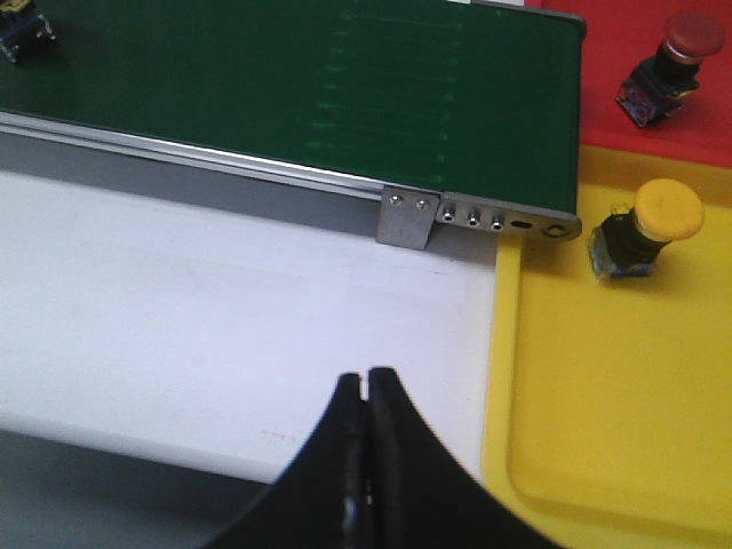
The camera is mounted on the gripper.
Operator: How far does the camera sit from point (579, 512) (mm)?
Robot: 302 mm
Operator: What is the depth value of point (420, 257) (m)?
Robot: 0.378 m
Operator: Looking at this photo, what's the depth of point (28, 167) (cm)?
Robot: 39.4 cm
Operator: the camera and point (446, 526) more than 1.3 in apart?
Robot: yes
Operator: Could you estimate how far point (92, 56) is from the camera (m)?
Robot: 0.346 m
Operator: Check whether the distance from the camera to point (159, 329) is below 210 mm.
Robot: no
